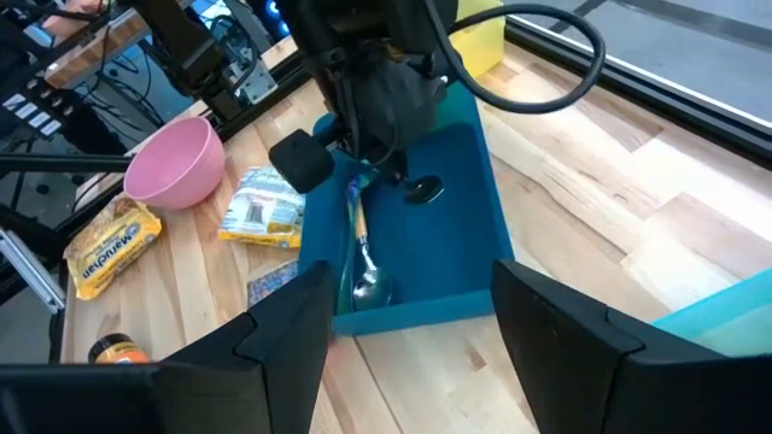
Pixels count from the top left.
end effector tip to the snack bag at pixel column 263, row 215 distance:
36.9 centimetres.
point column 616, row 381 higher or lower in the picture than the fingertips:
Lower.
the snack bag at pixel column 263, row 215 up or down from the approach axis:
Down.
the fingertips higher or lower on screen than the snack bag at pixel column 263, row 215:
Lower.
